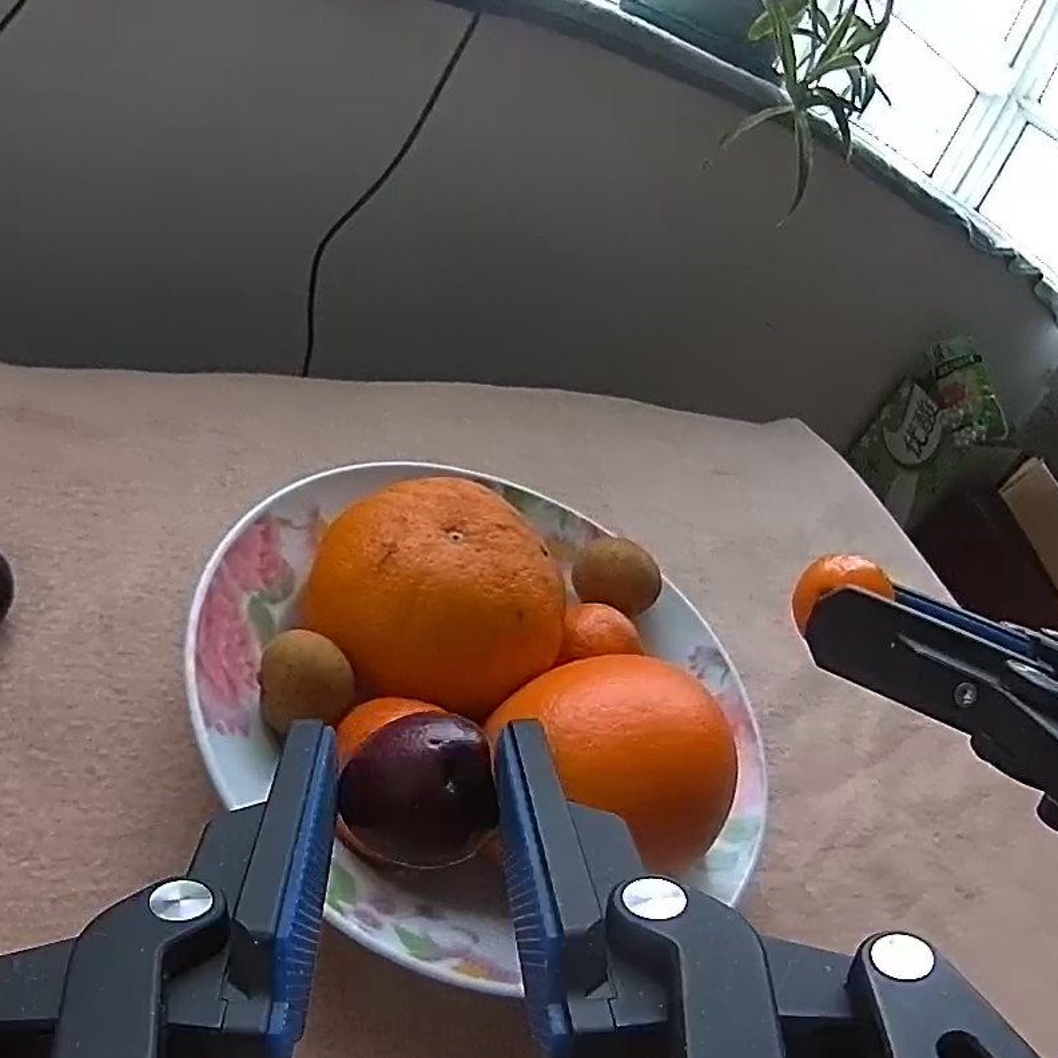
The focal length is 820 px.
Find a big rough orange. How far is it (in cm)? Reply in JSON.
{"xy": [441, 588], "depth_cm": 20.5}
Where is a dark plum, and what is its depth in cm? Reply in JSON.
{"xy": [417, 784], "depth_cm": 11.4}
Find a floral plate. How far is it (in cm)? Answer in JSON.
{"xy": [221, 608], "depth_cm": 21.4}
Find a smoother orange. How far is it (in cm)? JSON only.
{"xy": [628, 742], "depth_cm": 18.0}
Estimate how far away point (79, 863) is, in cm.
17.8
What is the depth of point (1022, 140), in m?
1.513
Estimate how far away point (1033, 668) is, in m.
0.132
